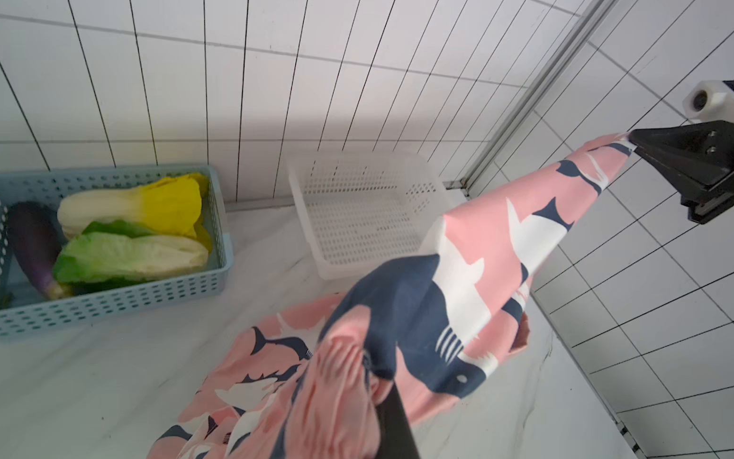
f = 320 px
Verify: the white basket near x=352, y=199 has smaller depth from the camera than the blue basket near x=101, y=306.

no

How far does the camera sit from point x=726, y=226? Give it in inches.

21.6 in

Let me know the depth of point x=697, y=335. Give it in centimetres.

60.8 cm

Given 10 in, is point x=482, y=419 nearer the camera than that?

no

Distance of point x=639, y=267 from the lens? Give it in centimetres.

65.5 cm

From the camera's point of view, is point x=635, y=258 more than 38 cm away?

yes

